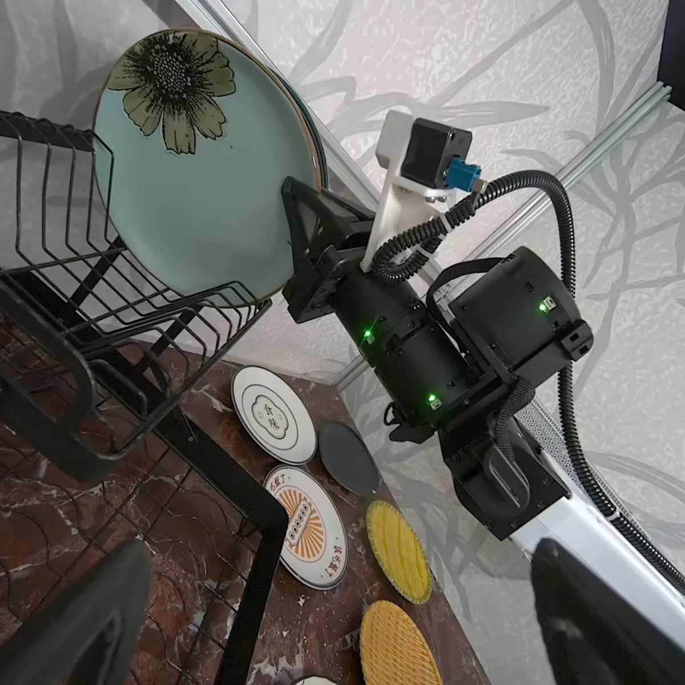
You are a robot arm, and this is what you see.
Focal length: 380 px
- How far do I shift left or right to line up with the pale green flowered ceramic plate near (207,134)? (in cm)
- Left by 11.4 cm.
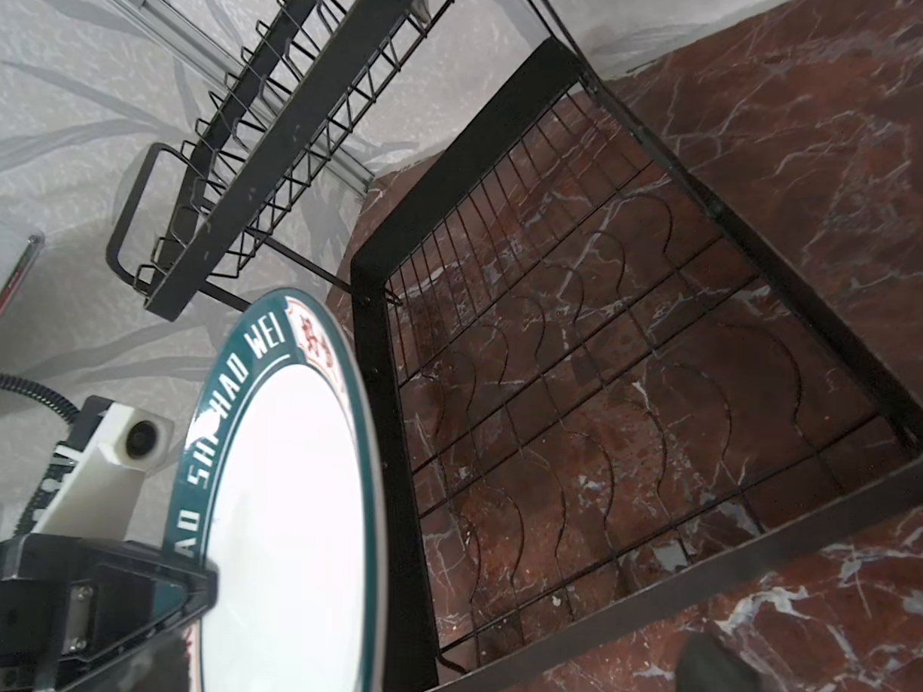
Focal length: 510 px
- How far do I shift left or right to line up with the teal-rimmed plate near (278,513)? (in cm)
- Left by 6.1 cm.
